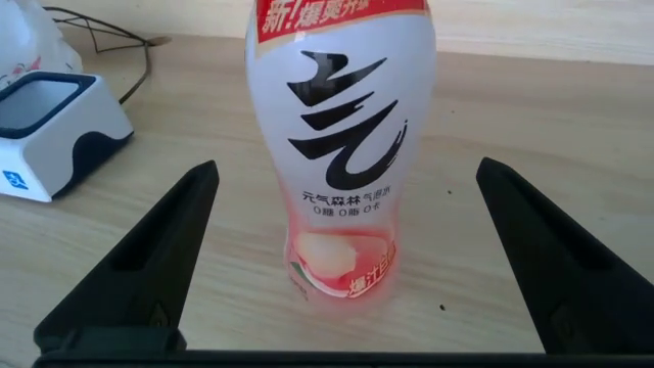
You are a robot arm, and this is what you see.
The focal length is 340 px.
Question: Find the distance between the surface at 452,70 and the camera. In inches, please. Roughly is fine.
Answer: approx. 16 in

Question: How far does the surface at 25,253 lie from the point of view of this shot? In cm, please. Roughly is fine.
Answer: approx. 25 cm

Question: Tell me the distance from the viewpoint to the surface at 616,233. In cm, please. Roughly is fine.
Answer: approx. 23 cm

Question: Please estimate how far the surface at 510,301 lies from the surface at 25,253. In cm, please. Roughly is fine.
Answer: approx. 34 cm

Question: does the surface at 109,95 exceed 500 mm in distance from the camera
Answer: no

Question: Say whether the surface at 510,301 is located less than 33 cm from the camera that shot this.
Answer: yes

